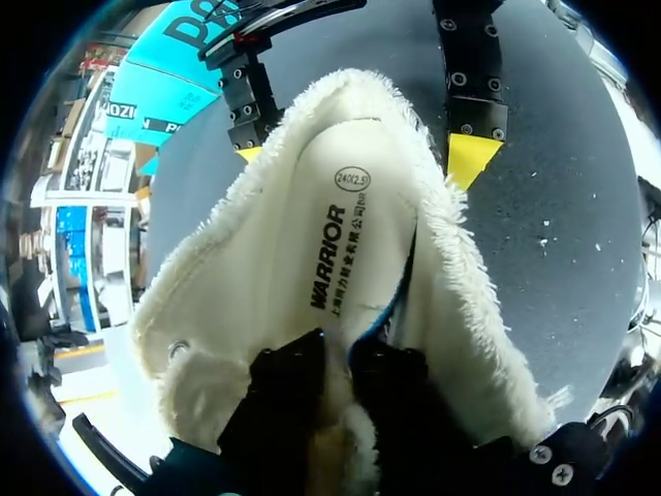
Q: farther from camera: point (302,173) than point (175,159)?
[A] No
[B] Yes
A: A
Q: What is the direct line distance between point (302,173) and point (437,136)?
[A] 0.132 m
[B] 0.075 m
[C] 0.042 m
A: B
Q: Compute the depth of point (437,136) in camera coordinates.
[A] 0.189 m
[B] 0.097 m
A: B
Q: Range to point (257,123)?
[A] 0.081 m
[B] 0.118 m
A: A
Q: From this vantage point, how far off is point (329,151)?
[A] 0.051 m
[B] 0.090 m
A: B
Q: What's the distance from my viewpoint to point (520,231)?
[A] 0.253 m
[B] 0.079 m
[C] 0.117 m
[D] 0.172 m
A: B
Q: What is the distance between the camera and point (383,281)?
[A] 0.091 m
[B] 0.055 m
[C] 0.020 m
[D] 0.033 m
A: A
